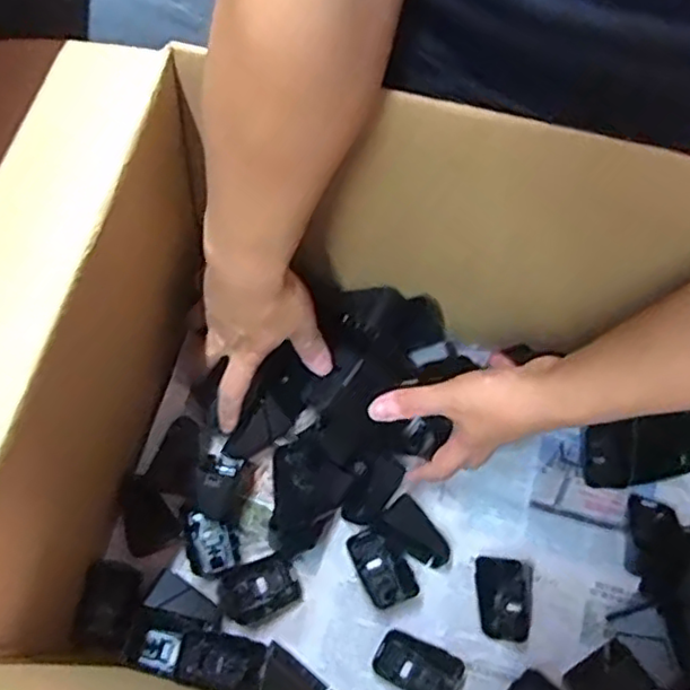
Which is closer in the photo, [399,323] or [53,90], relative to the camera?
[53,90]

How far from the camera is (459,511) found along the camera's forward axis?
650 mm

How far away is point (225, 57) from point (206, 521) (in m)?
0.393

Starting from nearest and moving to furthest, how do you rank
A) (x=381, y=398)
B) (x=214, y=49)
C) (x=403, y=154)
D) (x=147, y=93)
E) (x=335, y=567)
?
(x=214, y=49), (x=147, y=93), (x=403, y=154), (x=381, y=398), (x=335, y=567)

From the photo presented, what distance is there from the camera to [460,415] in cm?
53.7

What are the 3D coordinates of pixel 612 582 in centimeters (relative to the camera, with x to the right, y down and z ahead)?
(23.1, 20.7, 62.5)

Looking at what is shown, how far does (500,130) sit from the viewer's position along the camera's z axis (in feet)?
1.434

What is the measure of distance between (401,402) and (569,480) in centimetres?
21.5

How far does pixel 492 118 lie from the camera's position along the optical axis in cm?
42.8

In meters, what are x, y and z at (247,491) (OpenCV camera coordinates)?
(-0.090, 0.135, 0.633)

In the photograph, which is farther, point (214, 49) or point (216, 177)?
point (216, 177)

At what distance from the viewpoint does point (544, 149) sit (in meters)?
0.444

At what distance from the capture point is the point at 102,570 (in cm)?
57.0

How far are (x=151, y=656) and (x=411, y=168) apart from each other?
42.2cm

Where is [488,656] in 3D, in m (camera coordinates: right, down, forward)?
(0.121, 0.266, 0.600)

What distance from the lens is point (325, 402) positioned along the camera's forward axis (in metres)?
0.605

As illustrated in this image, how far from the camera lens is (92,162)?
1.279 feet

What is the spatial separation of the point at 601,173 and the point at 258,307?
0.235m

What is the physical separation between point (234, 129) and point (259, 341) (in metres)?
0.213

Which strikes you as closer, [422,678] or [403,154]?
[403,154]

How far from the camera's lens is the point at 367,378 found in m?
0.613

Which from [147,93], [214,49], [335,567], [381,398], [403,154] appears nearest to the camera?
[214,49]

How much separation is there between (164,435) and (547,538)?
0.357 meters
